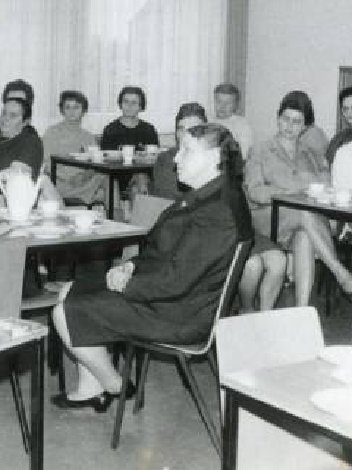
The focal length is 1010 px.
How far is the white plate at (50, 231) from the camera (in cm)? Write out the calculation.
Edge pixels: (28, 231), (72, 231)
True size ≈ 18.0 cm
Apparent size = 72 − 28 = 44 px
Depth = focal length × true size / apparent size = 1010 × 18.0 / 44 = 413.2 cm
